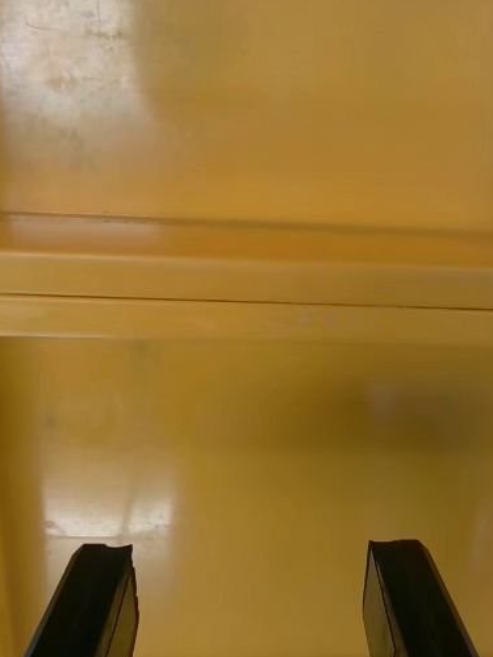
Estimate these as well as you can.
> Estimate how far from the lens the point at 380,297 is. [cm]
18 centimetres.
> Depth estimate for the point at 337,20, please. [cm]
Depth: 21 centimetres.
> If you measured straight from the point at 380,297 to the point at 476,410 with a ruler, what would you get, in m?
Roughly 0.13 metres.
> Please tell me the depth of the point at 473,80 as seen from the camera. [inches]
Roughly 9 inches.
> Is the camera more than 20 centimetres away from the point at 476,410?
yes
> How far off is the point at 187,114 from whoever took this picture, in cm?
Roughly 22 centimetres from the viewpoint.
